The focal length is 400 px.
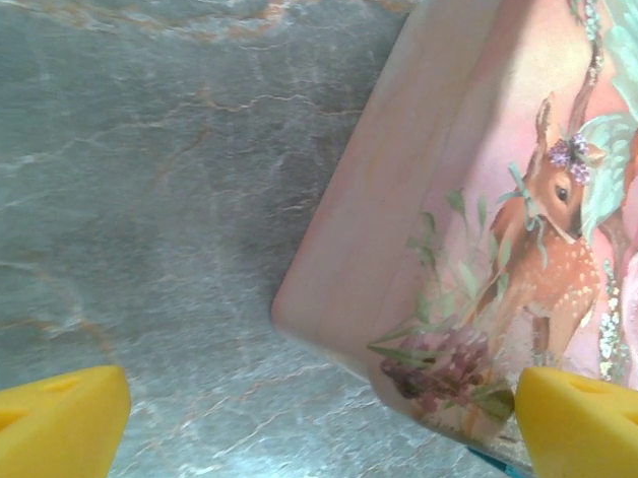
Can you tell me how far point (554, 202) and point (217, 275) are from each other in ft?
0.363

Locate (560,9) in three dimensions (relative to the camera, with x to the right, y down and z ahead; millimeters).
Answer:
(65, -62, 107)

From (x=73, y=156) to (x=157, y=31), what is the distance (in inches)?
2.12

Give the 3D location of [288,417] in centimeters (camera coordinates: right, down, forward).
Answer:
(-1.2, 7.2, 15.9)

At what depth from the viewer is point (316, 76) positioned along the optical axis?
169 millimetres

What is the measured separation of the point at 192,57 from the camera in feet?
0.480

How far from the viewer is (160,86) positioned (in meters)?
0.141

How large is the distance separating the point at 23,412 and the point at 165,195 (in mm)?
85

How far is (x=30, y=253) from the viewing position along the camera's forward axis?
0.122 metres

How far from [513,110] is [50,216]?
138 mm

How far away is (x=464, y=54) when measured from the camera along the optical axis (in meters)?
0.114

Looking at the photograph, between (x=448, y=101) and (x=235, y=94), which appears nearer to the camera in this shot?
(x=448, y=101)

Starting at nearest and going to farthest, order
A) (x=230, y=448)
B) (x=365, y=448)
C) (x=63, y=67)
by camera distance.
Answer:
(x=63, y=67) < (x=230, y=448) < (x=365, y=448)

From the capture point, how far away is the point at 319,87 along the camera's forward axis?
0.170m

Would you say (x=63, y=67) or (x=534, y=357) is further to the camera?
(x=63, y=67)

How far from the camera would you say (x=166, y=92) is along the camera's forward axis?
0.142m

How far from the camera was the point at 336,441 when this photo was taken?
16.9 cm
